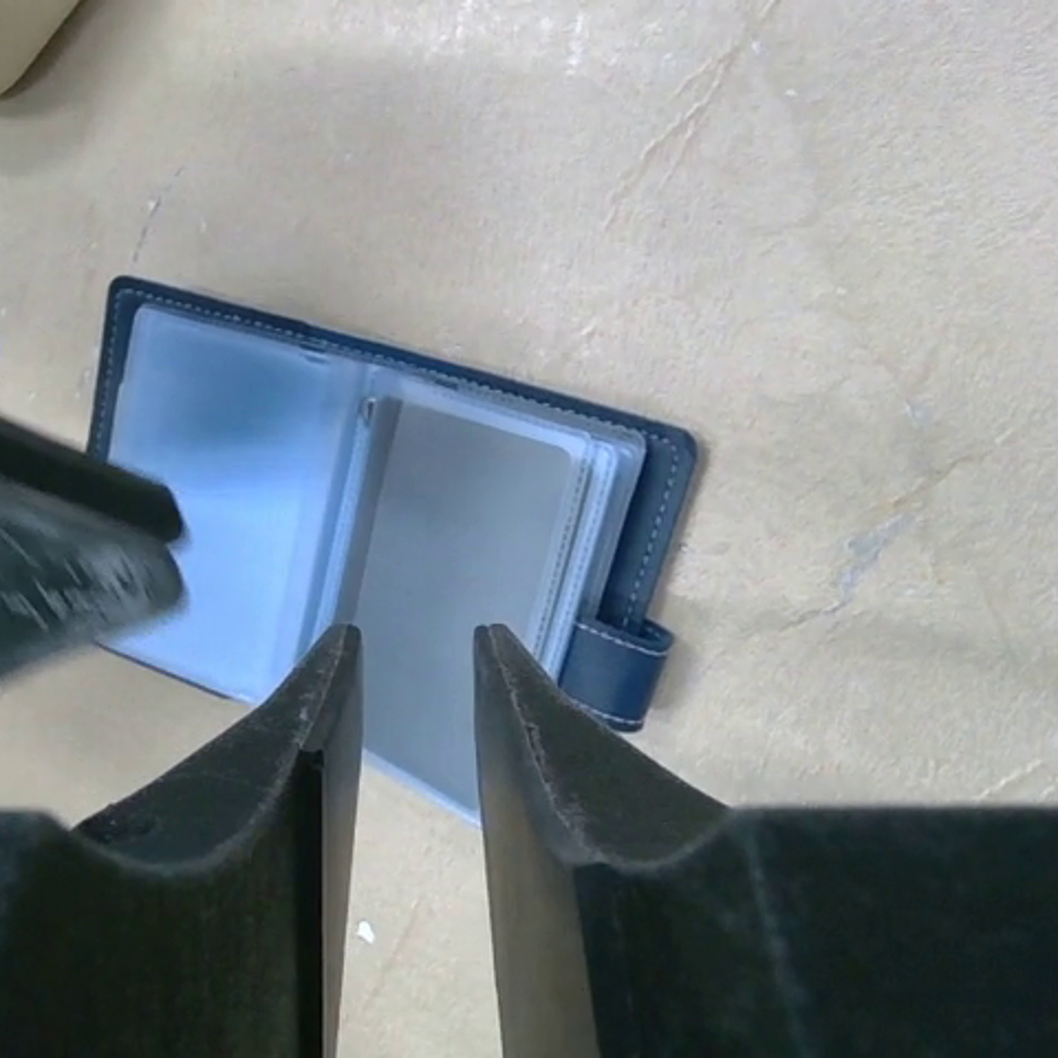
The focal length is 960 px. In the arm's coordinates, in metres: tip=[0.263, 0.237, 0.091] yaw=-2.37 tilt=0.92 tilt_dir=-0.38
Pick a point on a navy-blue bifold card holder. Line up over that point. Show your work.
Navy-blue bifold card holder: pixel (424, 501)
Spot straight below the gripper: (554, 595)
Offset right in the image: about -0.033 m
Offset up in the image: about 0.019 m
Image right, in the arm's axes = (cos(yaw), sin(yaw)) = (cos(-2.37), sin(-2.37)) = (-0.717, -0.697)
Image up, in the arm's axes = (-sin(yaw), cos(yaw)) = (0.697, -0.717)
Move = offset right * image right + offset up * image up = -0.033 * (-0.717, -0.697) + 0.019 * (0.697, -0.717) = (0.037, 0.009) m
New position = tip + move = (0.263, 0.237) + (0.037, 0.009) = (0.300, 0.246) m
Length of the move = sqrt(0.037^2 + 0.009^2) = 0.038 m
Lined up already (within 0.02 m)? 0.038 >= 0.02, so no
